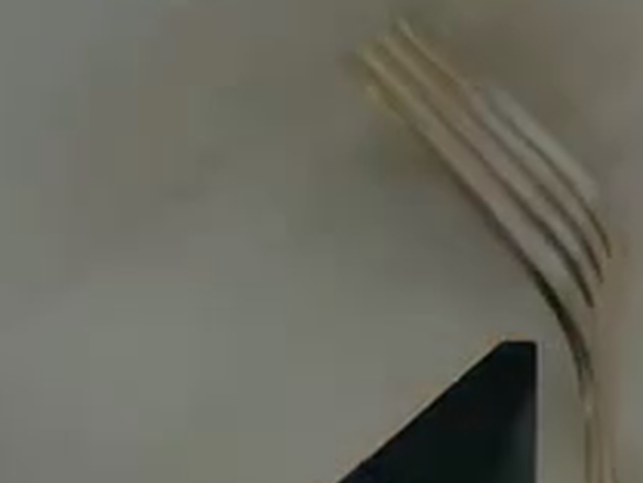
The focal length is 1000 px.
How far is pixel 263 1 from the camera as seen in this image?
10.1cm

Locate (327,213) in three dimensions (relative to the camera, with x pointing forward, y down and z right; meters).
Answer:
(0.112, -0.003, 0.001)

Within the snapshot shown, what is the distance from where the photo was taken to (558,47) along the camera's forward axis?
10.3 centimetres

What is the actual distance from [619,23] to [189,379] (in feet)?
0.209

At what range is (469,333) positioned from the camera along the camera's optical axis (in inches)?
4.69

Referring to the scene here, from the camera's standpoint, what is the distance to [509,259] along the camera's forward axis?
115mm

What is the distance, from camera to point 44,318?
0.387 feet

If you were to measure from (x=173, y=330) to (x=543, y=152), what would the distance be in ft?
0.151

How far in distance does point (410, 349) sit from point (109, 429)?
0.036 metres

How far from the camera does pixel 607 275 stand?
4.56 inches

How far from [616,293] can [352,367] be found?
0.108 feet

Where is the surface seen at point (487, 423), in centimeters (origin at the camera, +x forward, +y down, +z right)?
(8.1, 1.5, 1.4)

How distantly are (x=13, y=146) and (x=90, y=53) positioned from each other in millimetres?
13

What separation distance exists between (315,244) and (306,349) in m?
0.014

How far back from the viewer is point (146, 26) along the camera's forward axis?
10.3 cm

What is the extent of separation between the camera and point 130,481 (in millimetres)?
128

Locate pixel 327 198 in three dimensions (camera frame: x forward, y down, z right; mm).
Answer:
(111, -5, 1)

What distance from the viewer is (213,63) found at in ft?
0.342
